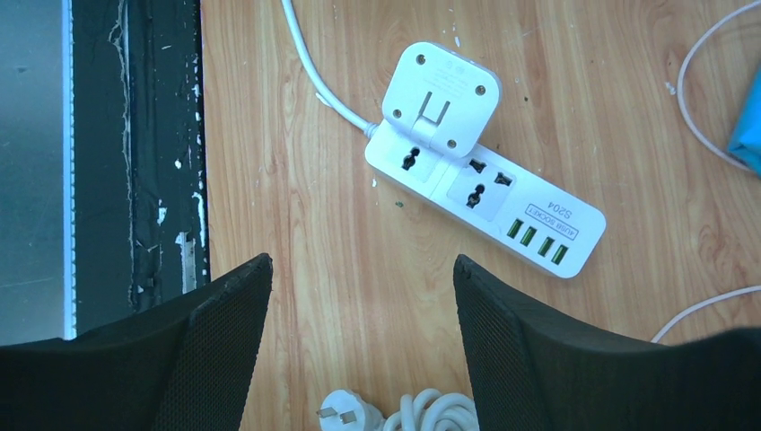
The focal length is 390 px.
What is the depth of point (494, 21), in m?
0.291
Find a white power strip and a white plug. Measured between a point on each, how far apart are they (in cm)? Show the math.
White power strip: pixel (546, 224), depth ≈ 24.3 cm
White plug: pixel (347, 413), depth ≈ 25.2 cm
Gap in the image plane ≈ 17.7 cm
Depth gap = 25.2 - 24.3 = 0.9 cm
Straight-line distance = √(gap in the image plane² + depth gap²) = √(17.7² + 0.9²) = 17.7 cm
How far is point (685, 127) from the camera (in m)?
0.264
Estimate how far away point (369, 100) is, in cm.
30.0
